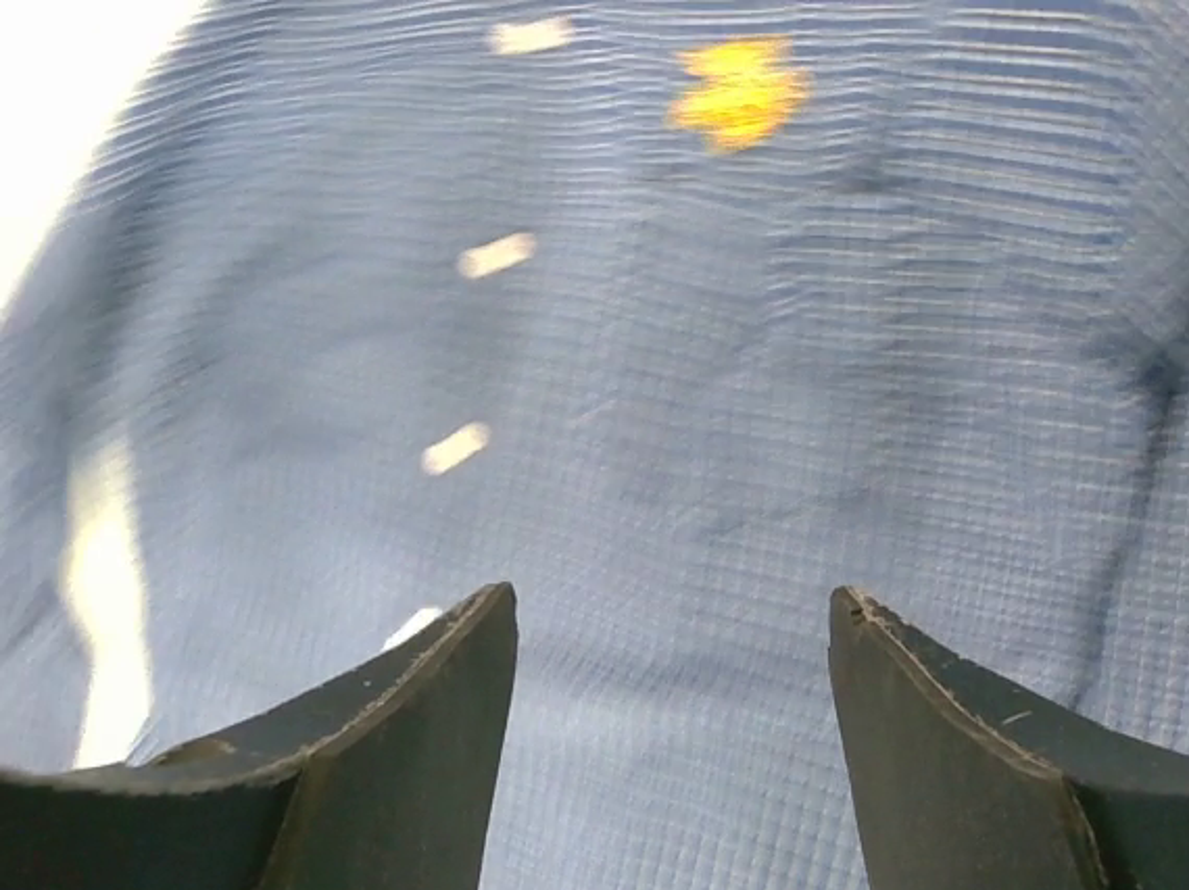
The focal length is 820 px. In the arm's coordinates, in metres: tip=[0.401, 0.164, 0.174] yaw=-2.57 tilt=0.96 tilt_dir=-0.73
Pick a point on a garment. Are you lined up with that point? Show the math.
Garment: pixel (962, 349)
Going straight down, the gripper lands at: (830, 560)
Error right in the image: about 0.047 m
Error up in the image: about 0.071 m
Image right, in the arm's axes = (cos(yaw), sin(yaw)) = (cos(-2.57), sin(-2.57)) = (-0.841, -0.541)
Image up, in the arm's axes = (-sin(yaw), cos(yaw)) = (0.541, -0.841)
Move = error right * image right + error up * image up = 0.047 * (-0.841, -0.541) + 0.071 * (0.541, -0.841) = (-0.001, -0.085) m
Goal = tip + move = (0.401, 0.164) + (-0.001, -0.085) = (0.400, 0.079) m
Length of the move = sqrt((-0.001)^2 + (-0.085)^2) = 0.085 m
Lined up (within 0.02 m)? 0.085 >= 0.02, so no
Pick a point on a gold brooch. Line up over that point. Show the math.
Gold brooch: pixel (747, 94)
Going straight down, the gripper lands at: (830, 560)
Error right in the image: about -0.027 m
Error up in the image: about 0.172 m
Image right, in the arm's axes = (cos(yaw), sin(yaw)) = (cos(-2.57), sin(-2.57)) = (-0.841, -0.541)
Image up, in the arm's axes = (-sin(yaw), cos(yaw)) = (0.541, -0.841)
Move = error right * image right + error up * image up = -0.027 * (-0.841, -0.541) + 0.172 * (0.541, -0.841) = (0.116, -0.130) m
Goal = tip + move = (0.401, 0.164) + (0.116, -0.130) = (0.517, 0.034) m
Length of the move = sqrt(0.116^2 + (-0.130)^2) = 0.174 m
Already lined up (within 0.02 m)? 0.174 >= 0.02, so no
